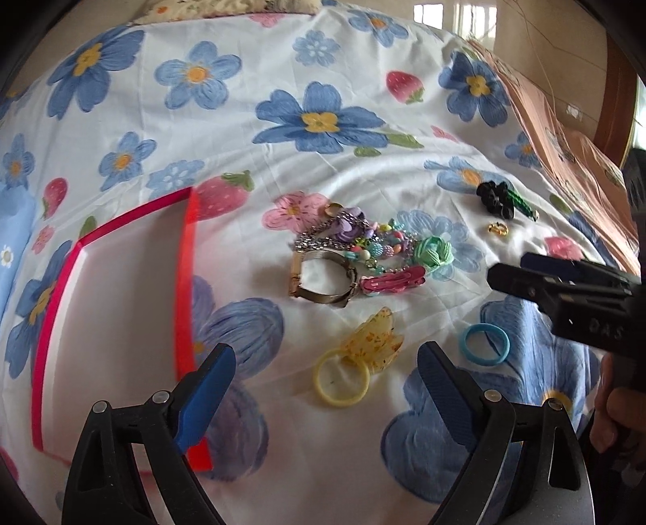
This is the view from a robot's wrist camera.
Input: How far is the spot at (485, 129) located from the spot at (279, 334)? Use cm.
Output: 76.4 centimeters.
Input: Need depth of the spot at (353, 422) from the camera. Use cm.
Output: 13.5 centimeters.
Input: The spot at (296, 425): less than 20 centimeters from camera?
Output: Yes.
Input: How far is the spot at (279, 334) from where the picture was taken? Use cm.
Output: 17.7 centimeters.
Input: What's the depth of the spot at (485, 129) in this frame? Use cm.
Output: 52.0 centimeters.
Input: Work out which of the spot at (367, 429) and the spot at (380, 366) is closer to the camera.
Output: The spot at (367, 429).
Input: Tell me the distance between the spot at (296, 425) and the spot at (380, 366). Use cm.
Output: 6.8 centimeters.
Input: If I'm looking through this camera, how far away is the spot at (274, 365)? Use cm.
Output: 16.3 centimeters.
